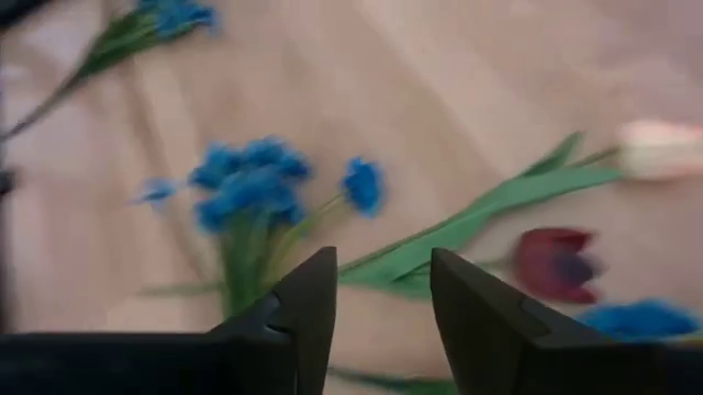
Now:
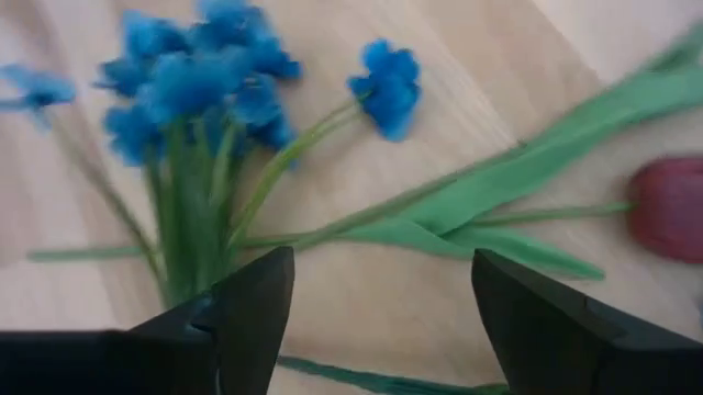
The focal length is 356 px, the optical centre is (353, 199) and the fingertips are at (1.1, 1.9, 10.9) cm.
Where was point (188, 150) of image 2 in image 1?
[241, 227]
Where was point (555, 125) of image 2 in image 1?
[471, 206]
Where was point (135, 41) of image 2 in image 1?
[214, 160]
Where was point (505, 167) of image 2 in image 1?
[433, 235]
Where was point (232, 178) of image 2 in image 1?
[267, 242]
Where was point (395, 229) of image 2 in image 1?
[365, 277]
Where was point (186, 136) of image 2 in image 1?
[238, 218]
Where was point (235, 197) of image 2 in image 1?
[268, 254]
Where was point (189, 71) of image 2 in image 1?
[243, 183]
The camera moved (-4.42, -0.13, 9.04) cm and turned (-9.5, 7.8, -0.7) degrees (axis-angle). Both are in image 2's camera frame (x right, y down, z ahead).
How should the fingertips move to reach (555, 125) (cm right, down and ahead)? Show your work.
In image 1: (471, 206)
Lens distortion: small
Corrected for the turn = (471, 206) rotated by (9.5, -7.8, 0.7) degrees = (420, 148)
Parallax in x = 420 - 555 = -135 px
Pixels from centre = 420 - 353 = 67 px
Depth = (focal length × move right - pixels from centre × move ahead) / parallax = (356 × (-4.42) - 67 × 9.04) / (-135) = (-1573.52 - 605.68) / (-135) = -2179.2 / (-135) = 16.1 cm
Right of the camera = (x - centre x) × depth / focal length = (555 - 353) × 16.1 / 356 = 9.1 cm
Down from the camera = (y - centre y) × depth / focal length = (125 - 199) × 16.1 / 356 = -3.3 cm
Offset = (right, down, depth) - fingertips = (9.1, -3.3, 16.1) - (1.1, 1.9, 10.9) = (8.0, -5.2, 5.2) cm
Between the fingers? no
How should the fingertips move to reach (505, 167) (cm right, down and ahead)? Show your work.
In image 1: (433, 235)
Lens distortion: small
Corrected for the turn = (433, 235) rotated by (9.5, -7.8, 0.7) degrees = (383, 176)
Parallax in x = 383 - 505 = -122 px
Pixels from centre = 383 - 353 = 30 px
Depth = (focal length × move right - pixels from centre × move ahead) / parallax = (356 × (-4.42) - 30 × 9.04) / (-122) = (-1573.52 - 271.2) / (-122) = -1844.72 / (-122) = 15.1 cm
Right of the camera = (x - centre x) × depth / focal length = (505 - 353) × 15.1 / 356 = 6.4 cm
Down from the camera = (y - centre y) × depth / focal length = (167 - 199) × 15.1 / 356 = -1.4 cm
Offset = (right, down, depth) - fingertips = (6.4, -1.4, 15.1) - (1.1, 1.9, 10.9) = (5.3, -3.3, 4.2) cm
Between the fingers? no
